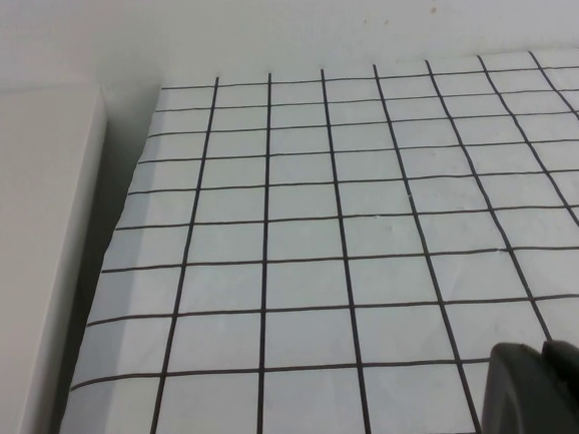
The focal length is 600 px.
[INFO] depth to the surface at <26, 32>: 530 millimetres.
[INFO] the surface at <43, 11> camera distance: 519 millimetres.
[INFO] depth of the surface at <341, 153>: 473 millimetres.
[INFO] the surface at <367, 388> distance from viewpoint: 306 millimetres.
[INFO] distance from camera to the surface at <293, 303>: 354 millimetres.
[INFO] depth of the surface at <535, 261>: 369 millimetres.
[INFO] distance from the surface at <26, 32> to the surface at <367, 388>: 425 millimetres.
